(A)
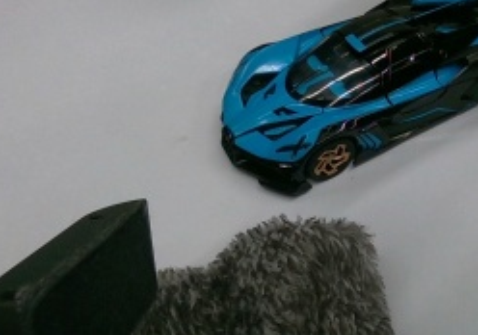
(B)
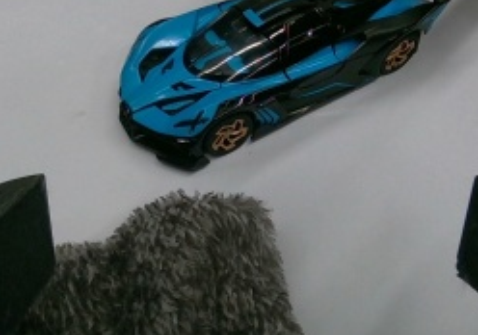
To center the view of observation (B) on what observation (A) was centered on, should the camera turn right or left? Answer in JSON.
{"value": "left"}
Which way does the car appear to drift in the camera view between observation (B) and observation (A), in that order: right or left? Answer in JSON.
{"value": "right"}
